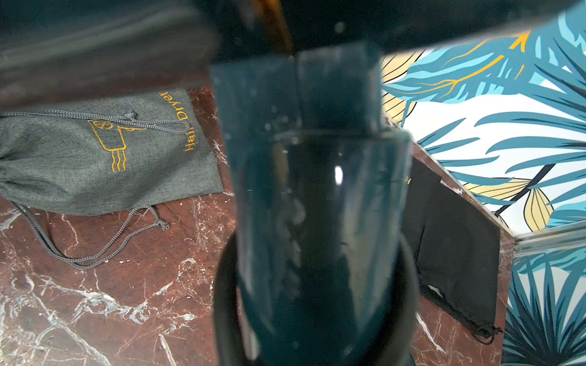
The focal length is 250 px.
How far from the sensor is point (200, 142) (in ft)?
1.173

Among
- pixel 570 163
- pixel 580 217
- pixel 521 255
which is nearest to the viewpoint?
pixel 570 163

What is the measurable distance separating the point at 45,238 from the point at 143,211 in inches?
3.83

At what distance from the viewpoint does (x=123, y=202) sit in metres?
0.310

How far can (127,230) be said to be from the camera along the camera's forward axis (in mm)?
325

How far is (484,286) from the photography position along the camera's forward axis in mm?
472

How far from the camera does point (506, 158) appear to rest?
53.7 centimetres

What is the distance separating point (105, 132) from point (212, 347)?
264 millimetres

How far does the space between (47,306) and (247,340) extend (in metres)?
0.335

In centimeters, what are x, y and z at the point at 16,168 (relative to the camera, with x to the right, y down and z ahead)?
(-26.2, -1.2, 24.8)

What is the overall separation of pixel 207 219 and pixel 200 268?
64mm

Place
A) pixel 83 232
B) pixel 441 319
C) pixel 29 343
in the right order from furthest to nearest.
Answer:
pixel 441 319 > pixel 83 232 > pixel 29 343

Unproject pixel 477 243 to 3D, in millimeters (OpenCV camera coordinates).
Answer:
(388, 119, 511)

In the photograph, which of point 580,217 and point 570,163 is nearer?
point 570,163

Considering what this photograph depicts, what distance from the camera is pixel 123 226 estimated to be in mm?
317

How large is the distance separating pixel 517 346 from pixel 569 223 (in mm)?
283

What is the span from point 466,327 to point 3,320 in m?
0.653

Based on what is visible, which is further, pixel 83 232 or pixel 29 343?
pixel 83 232

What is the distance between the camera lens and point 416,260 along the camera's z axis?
1.448ft

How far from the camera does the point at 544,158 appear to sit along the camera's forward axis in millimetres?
497

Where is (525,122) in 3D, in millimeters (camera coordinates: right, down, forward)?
(455, -110, 480)

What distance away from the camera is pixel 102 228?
12.46 inches
